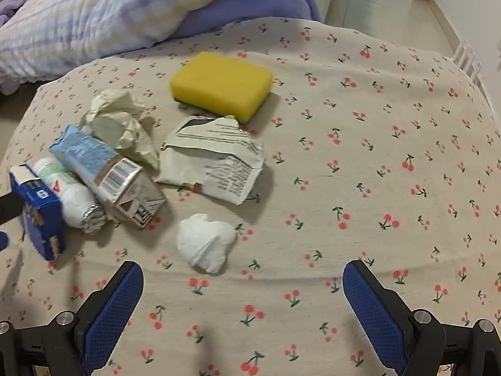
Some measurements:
The white tissue wad — how wide is it in reality? Answer in metres. Answer: Just about 0.039 m.
What's the 3D distance the yellow sponge at (x=221, y=85) to the white foil-capped bottle at (x=72, y=197)? Answer in metres. Answer: 0.164 m
Check which of the white tissue wad and the torn printed wrapper is farther from the camera. Answer: The torn printed wrapper, I'd say.
